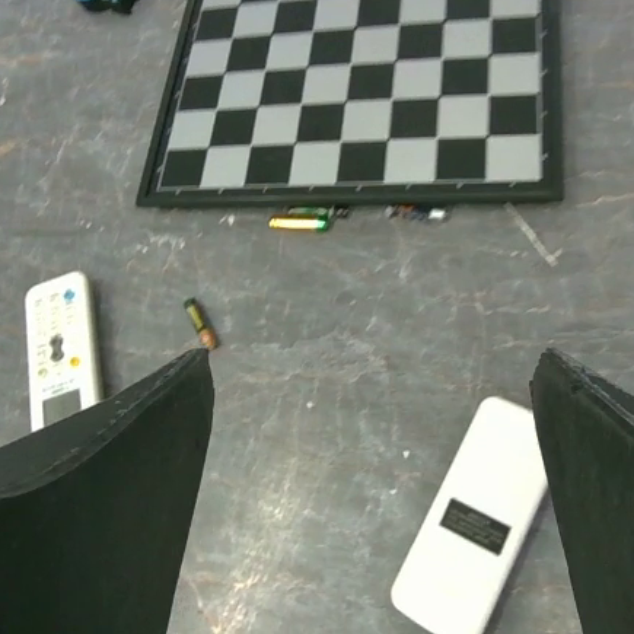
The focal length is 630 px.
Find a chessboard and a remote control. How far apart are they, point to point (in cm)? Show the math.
Chessboard: at (362, 91), depth ≈ 47.7 cm
Remote control: at (487, 502), depth ≈ 35.7 cm
Offset in the image plane ≈ 28.1 cm
Depth offset = 47.7 − 35.7 = 12.0 cm
Total distance = √(offset in the image plane² + depth offset²) = √(28.1² + 12.0²) = 30.6 cm
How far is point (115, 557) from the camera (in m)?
0.093
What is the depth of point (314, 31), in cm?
50.8
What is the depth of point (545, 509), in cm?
36.7
